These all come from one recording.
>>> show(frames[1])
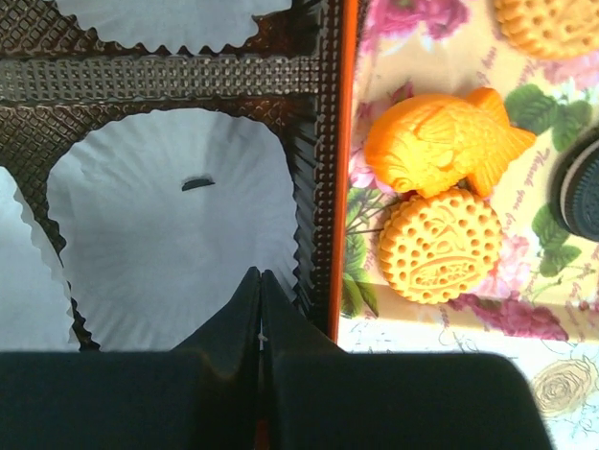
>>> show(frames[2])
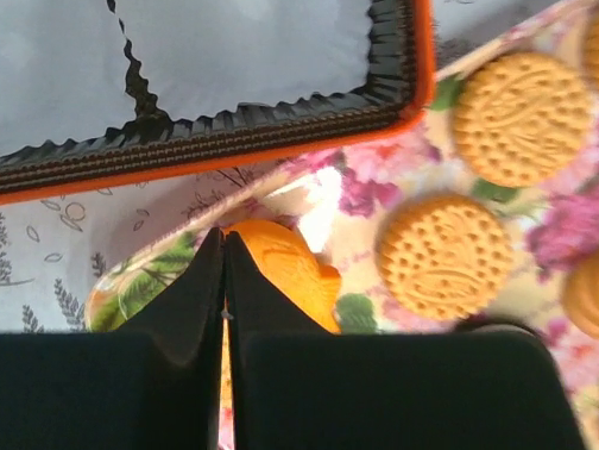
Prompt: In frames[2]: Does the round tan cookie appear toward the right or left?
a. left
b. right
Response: b. right

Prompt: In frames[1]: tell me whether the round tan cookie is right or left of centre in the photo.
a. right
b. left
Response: a. right

